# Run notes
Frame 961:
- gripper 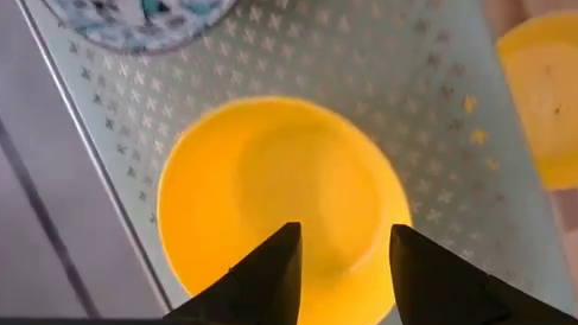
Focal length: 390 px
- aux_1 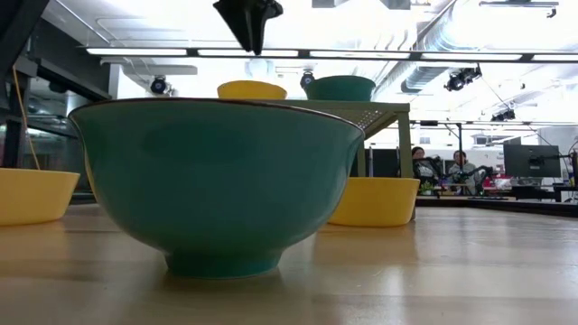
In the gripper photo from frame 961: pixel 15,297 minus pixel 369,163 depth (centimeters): 180
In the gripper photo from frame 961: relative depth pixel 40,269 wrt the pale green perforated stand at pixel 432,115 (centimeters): 170
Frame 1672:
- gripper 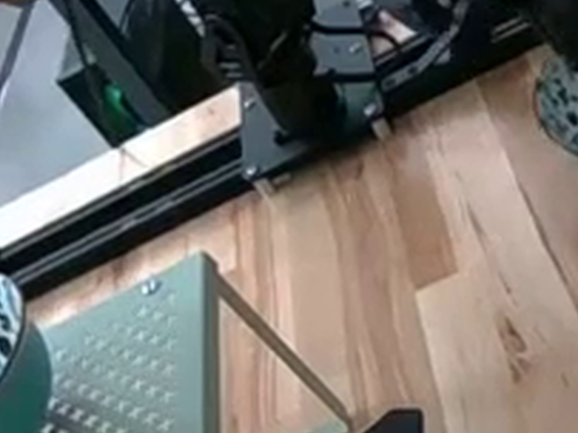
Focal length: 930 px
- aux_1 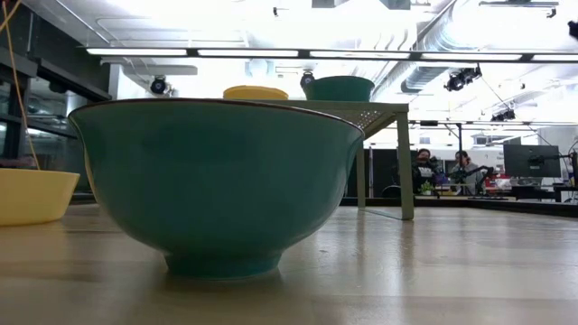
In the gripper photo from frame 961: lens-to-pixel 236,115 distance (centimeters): 17
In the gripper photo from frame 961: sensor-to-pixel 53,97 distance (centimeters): 162
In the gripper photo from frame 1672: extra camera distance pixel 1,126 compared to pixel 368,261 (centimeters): 327
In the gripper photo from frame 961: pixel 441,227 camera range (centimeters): 19
